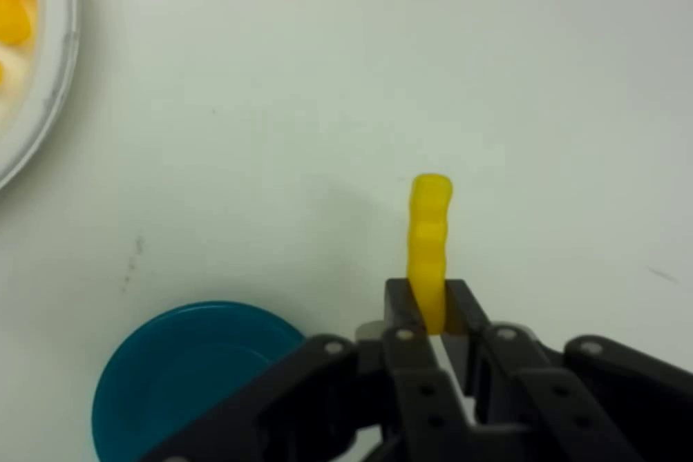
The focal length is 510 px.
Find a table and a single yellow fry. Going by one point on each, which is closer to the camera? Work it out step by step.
Table: at (577, 104), depth ≈ 21.6 cm
Single yellow fry: at (428, 235), depth ≈ 16.2 cm
Depths: 16.2 < 21.6
Closer: single yellow fry
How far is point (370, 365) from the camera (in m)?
0.124
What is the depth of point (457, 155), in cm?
21.5
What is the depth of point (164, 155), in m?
0.206
